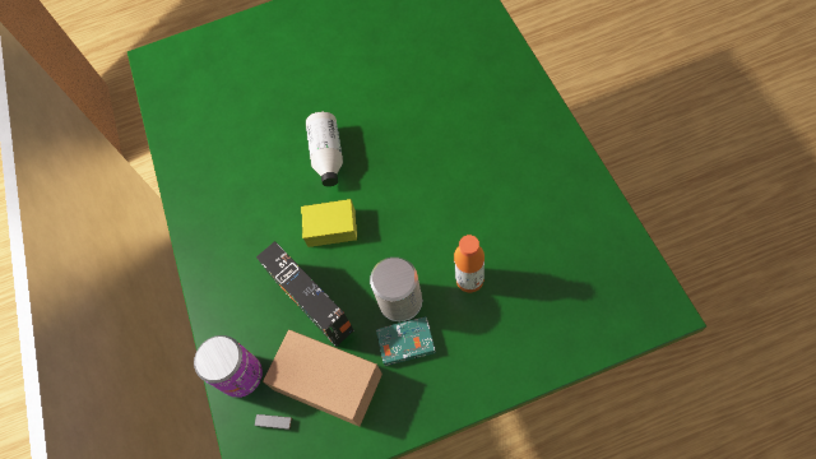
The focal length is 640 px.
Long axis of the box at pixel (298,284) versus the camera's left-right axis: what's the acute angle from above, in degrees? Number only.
47
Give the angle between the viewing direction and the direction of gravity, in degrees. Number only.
27
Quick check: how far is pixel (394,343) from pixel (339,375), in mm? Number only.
109
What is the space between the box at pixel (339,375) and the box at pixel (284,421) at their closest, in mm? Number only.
28
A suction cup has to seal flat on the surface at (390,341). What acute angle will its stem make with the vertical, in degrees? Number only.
0
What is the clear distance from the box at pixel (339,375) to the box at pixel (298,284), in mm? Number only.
13
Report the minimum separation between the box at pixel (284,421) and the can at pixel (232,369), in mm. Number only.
38
